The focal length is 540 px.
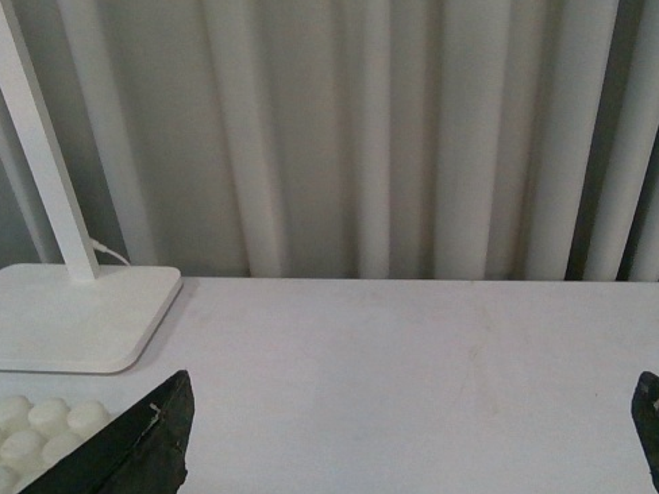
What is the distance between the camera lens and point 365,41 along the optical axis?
516 mm

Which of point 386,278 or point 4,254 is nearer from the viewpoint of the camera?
point 386,278

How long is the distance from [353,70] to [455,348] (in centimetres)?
29.2

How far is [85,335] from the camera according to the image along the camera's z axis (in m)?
0.50

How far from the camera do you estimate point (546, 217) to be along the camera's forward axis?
58.0 centimetres

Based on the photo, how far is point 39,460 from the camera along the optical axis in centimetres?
37.0

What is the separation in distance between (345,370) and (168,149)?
0.33 metres

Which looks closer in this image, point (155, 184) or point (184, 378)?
point (184, 378)

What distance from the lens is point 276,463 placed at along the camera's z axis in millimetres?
379

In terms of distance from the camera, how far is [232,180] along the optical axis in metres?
0.63

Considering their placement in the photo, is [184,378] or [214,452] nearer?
[184,378]

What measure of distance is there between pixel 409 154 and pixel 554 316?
22.6cm

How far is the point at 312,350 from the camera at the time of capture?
490 millimetres

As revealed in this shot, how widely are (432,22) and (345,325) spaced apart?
1.000ft

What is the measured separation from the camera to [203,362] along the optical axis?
0.48m

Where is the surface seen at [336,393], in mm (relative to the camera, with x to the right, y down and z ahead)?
(6, 120, 438)

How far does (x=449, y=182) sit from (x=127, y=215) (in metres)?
0.37

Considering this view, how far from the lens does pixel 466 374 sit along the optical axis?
17.66 inches

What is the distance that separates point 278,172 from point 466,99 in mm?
217

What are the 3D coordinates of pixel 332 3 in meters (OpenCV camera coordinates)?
(0.004, -0.235, 0.524)

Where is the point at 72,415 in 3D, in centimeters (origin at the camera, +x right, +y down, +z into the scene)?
(-18.9, 12.4, 40.1)

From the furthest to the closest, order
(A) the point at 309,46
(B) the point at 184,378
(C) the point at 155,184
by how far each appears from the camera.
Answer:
1. (C) the point at 155,184
2. (A) the point at 309,46
3. (B) the point at 184,378

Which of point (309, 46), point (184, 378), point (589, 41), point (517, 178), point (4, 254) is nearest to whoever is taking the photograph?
point (184, 378)
